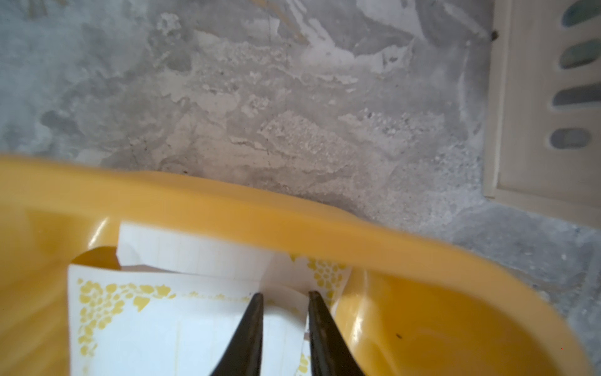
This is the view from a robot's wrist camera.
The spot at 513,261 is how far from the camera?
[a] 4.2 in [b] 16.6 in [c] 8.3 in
[a]
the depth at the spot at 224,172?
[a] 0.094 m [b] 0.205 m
[a]
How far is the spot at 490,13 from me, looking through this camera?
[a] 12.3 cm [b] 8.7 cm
[b]
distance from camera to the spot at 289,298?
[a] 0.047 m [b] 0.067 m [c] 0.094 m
[c]
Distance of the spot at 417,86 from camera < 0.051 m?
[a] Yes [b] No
[b]
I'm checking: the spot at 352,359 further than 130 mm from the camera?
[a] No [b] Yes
[a]
